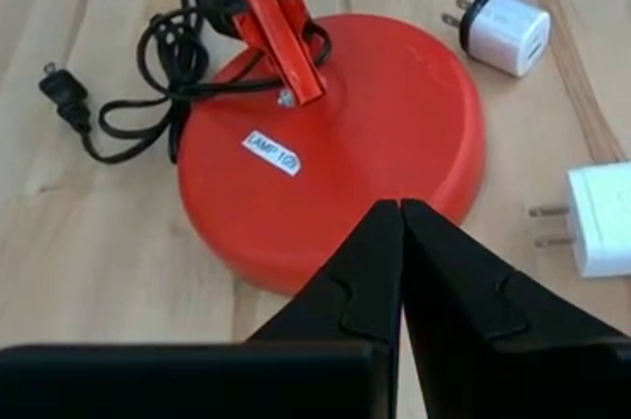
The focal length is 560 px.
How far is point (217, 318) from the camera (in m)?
0.248
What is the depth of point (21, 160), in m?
0.326
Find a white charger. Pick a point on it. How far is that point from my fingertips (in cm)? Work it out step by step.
Where the fingertips would meet: at (412, 231), depth ≈ 10.9 cm
White charger: at (504, 26), depth ≈ 26.9 cm
Ahead = object depth - fingertip depth = 26.9 - 10.9 = 16.0 cm
Right of the fingertips ≈ 6.0 cm
Down from the fingertips ≈ -7.1 cm
Straight-line distance = √(ahead² + right² + down²) = √(16.0² + 6.0² + (-7.1)²) = 18.5 cm
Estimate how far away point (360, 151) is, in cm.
24.7
